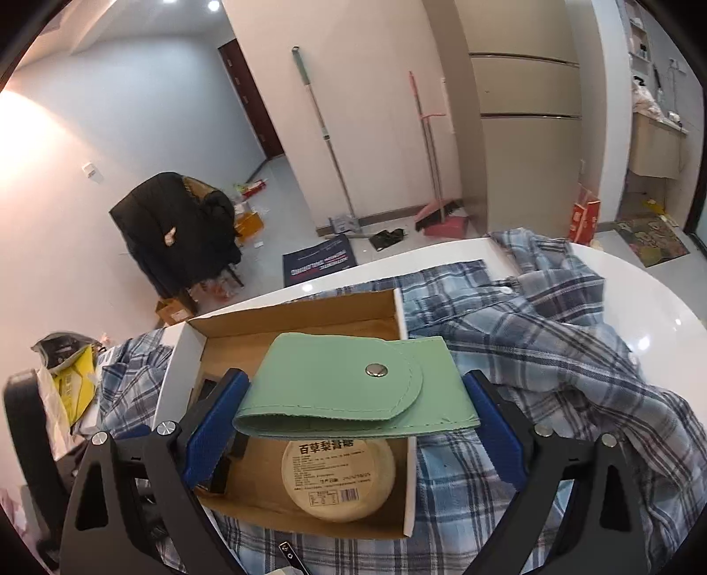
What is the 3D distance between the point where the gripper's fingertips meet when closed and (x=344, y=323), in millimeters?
124

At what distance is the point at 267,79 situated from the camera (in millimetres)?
1021

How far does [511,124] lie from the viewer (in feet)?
2.477

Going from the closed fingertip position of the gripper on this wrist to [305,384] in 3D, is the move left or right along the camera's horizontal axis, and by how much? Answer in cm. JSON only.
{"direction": "left", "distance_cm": 2.0}

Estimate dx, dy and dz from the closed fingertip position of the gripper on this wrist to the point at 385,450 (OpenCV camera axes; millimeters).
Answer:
(18, 54, 11)

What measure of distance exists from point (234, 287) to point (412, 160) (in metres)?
1.331

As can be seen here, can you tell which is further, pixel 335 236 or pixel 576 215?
pixel 335 236

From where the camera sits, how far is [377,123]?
1.208 m

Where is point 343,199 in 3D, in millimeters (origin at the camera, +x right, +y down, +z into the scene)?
(-49, -573, 1551)

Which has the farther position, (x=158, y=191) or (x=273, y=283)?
(x=273, y=283)

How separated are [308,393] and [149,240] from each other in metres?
1.455

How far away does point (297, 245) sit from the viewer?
1775mm

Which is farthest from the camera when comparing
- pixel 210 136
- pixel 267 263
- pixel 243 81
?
pixel 243 81

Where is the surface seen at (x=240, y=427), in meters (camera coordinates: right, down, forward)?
(-0.044, 0.052, 0.092)

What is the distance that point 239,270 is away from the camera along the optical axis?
1.795 meters

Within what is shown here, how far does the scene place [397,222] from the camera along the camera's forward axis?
160.5 cm

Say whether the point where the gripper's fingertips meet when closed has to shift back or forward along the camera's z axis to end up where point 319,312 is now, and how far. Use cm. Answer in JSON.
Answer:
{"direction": "forward", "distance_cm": 11.4}

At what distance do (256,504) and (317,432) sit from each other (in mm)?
154

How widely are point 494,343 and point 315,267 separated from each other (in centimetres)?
140.0

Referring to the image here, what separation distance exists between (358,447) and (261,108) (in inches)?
170.44

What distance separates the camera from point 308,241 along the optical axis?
176.3 cm

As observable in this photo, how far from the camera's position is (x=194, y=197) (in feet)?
3.686

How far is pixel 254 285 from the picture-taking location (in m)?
1.614

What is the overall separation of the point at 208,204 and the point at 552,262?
136.4 cm

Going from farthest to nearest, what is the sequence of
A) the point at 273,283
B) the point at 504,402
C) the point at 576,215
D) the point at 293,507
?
1. the point at 273,283
2. the point at 576,215
3. the point at 293,507
4. the point at 504,402

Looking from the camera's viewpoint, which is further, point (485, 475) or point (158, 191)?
point (158, 191)

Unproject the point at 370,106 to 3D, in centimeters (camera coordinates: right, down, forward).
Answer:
(9.1, -96.0, 114.2)
